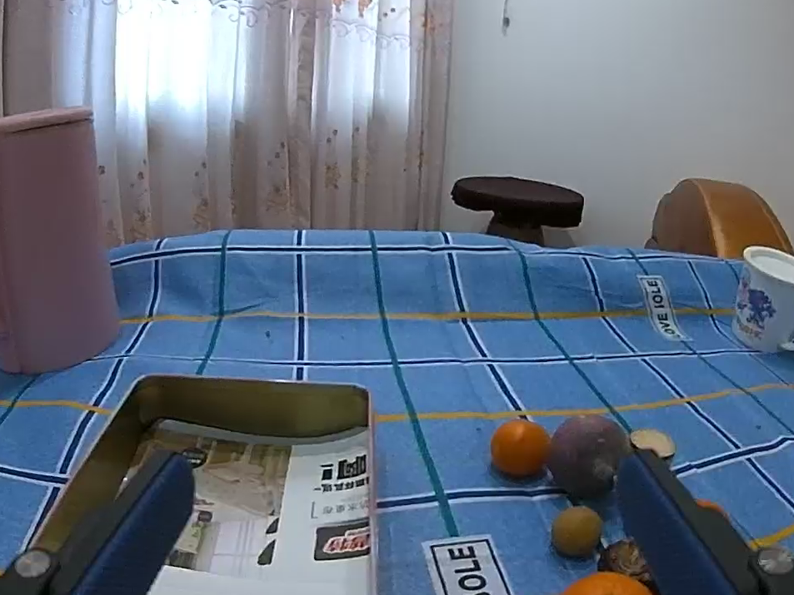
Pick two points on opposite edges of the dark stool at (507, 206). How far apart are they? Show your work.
Actual size ≈ 58.2 cm
Edge pixels: (451, 195), (580, 221)
Apparent size = √((580 - 451)² + (221 - 195)²) = 132 px
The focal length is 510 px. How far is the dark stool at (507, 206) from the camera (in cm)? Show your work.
Depth = focal length · actual size / apparent size = 510 · 58.2 / 132 = 224.9 cm
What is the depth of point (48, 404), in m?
0.31
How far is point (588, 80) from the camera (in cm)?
226.2
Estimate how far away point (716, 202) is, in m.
1.34
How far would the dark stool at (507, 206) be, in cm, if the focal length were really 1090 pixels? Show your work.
Depth = focal length · actual size / apparent size = 1090 · 58.2 / 132 = 480.6 cm
